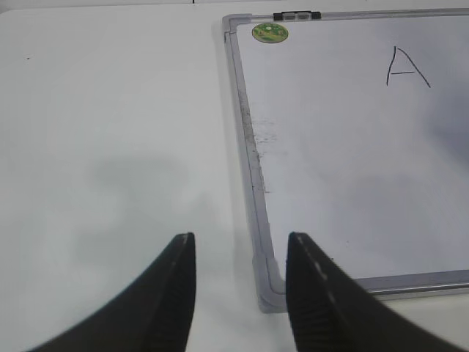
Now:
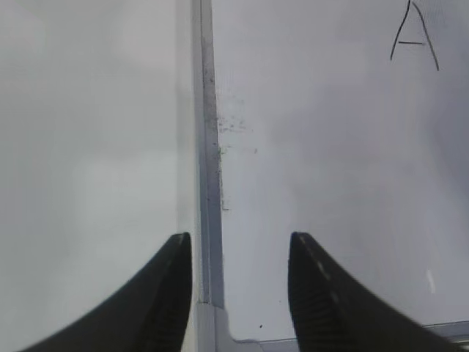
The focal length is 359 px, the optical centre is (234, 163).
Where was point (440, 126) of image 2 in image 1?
[440, 123]
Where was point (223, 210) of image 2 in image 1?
[265, 192]
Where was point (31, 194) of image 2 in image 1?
[128, 194]
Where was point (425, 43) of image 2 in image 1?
[414, 72]
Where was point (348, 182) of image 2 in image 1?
[366, 168]
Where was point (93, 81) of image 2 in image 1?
[166, 125]
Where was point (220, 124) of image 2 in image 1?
[256, 139]
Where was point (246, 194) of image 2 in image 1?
[282, 181]
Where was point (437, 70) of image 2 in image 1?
[429, 87]
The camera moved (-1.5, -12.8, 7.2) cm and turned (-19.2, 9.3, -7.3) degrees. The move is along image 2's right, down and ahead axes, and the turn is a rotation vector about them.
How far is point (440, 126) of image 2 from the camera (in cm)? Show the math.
Same point in image 1: (440, 123)
Lens distortion: small
With the camera's turn undone = (440, 123) rotated by (19.2, -9.3, 7.3) degrees = (393, 25)
Disparity in y = 25 − 126 = -101 px
Pixels from centre = 25 − 163 = -138 px
Depth = (focal length × move down − pixels from centre × move ahead) / disparity = (359 × (-12.8) − (-138) × 7.2) / (-101) = (-4595.2 − (-993.6)) / (-101) = -3601.6 / (-101) = 35.7 cm
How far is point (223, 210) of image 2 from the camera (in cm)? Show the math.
Same point in image 1: (265, 192)
Lens distortion: small
With the camera's turn undone = (265, 192) rotated by (19.2, -9.3, 7.3) degrees = (210, 70)
Disparity in y = 70 − 210 = -140 px
Pixels from centre = 70 − 163 = -93 px
Depth = (focal length × move down − pixels from centre × move ahead) / disparity = (359 × (-12.8) − (-93) × 7.2) / (-140) = (-4595.2 − (-669.6)) / (-140) = -3925.6 / (-140) = 28.0 cm
